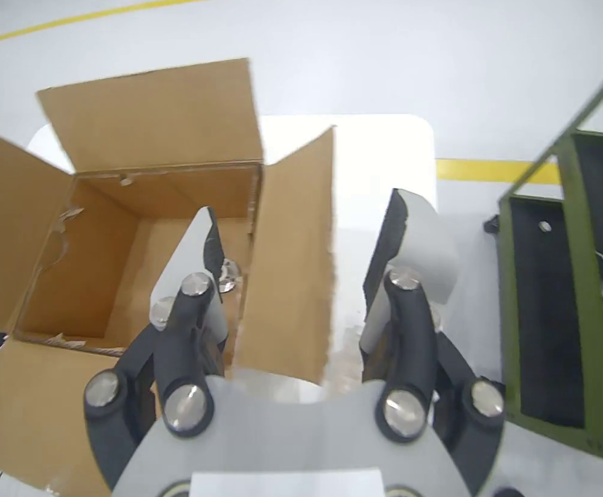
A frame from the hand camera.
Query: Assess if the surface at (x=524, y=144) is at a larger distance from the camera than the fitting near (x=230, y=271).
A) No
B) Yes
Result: B
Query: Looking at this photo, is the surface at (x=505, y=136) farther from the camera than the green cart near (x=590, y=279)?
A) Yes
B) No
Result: A
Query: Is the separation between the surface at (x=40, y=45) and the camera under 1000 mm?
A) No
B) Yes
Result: A
